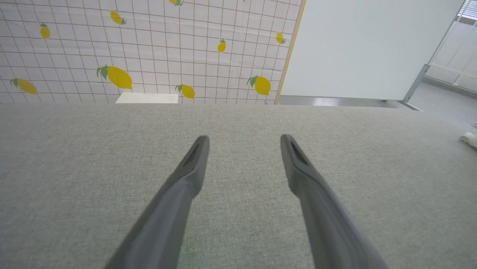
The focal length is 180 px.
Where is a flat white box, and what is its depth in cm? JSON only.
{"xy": [147, 98], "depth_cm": 74.5}
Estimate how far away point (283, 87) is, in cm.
110.1
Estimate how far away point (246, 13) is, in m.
0.675
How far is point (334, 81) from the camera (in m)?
1.155
